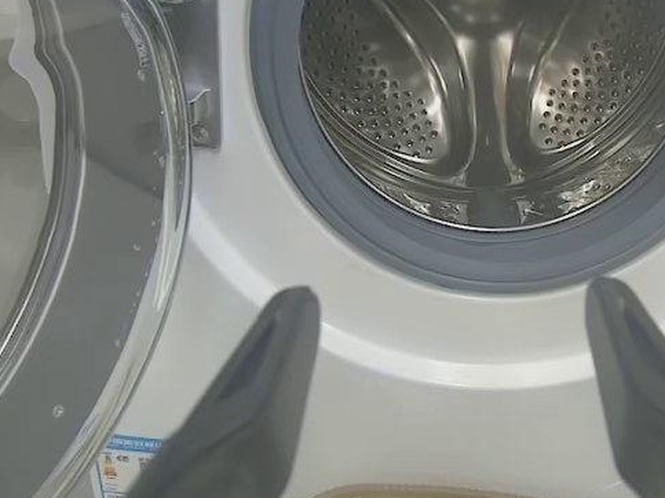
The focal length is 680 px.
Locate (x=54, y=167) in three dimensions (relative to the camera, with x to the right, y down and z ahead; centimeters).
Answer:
(-12.4, -3.7, 33.6)

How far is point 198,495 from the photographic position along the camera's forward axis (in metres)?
0.079

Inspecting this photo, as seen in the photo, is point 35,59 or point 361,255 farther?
point 361,255

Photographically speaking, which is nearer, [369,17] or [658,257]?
[658,257]

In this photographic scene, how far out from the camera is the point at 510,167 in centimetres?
82.3

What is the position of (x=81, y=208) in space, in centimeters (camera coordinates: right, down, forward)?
(-11.2, -1.9, 33.6)

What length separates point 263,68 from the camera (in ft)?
1.439

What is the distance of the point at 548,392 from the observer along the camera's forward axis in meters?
0.523

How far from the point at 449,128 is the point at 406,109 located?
0.057m

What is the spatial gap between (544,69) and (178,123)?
589mm

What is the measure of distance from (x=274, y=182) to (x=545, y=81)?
0.437 m

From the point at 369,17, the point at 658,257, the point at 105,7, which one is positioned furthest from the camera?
the point at 369,17

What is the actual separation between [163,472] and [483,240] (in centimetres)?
45.6

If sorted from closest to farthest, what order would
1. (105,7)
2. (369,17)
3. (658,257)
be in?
(105,7) → (658,257) → (369,17)

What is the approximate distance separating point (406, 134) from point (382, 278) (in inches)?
13.82

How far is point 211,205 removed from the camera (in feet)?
1.619

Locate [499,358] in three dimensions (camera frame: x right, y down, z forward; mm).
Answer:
(133, 89, 531)

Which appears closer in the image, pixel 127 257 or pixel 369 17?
pixel 127 257

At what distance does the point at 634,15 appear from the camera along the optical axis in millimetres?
719

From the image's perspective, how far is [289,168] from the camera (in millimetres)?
473

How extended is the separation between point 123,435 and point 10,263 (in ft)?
0.953

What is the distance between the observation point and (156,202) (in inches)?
11.84

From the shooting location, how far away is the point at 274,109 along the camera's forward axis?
452mm
